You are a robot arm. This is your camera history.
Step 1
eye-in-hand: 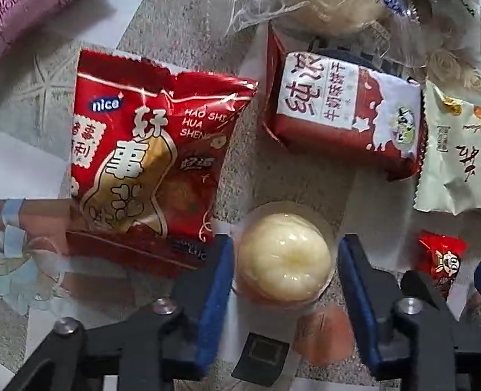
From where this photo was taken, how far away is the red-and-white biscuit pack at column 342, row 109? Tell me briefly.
Approximately 5.0 inches.
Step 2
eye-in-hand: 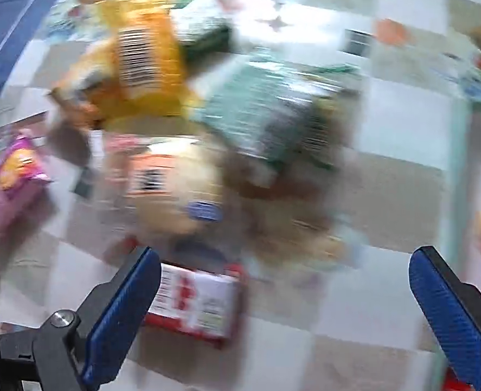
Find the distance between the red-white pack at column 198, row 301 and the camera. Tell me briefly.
Close to 7.3 inches.
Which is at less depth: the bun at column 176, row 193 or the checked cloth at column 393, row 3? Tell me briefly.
The bun is closest.
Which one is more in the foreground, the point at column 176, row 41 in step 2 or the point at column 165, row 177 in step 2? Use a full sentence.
The closer one is the point at column 165, row 177 in step 2.
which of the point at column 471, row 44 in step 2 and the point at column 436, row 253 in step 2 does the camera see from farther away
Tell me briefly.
Probably the point at column 471, row 44 in step 2.
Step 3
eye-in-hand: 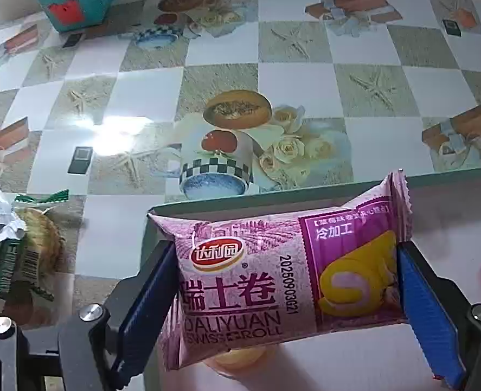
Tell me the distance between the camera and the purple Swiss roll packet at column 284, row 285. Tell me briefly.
Looks like 4.0 inches.
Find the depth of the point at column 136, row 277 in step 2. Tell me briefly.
Approximately 4.0 inches.
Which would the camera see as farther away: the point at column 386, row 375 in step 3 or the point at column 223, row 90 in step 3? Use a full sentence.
The point at column 223, row 90 in step 3, it's more distant.
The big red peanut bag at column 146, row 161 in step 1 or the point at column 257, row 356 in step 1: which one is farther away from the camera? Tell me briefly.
The point at column 257, row 356 in step 1.
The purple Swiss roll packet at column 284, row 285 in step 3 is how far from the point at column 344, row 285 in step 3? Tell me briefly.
About 0.8 inches.
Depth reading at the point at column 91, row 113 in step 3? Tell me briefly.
It's roughly 10.7 inches from the lens.
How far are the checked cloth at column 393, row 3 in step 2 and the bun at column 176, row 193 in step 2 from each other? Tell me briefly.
About 9.6 inches apart.
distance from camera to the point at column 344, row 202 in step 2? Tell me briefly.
Somewhere near 8.2 inches.
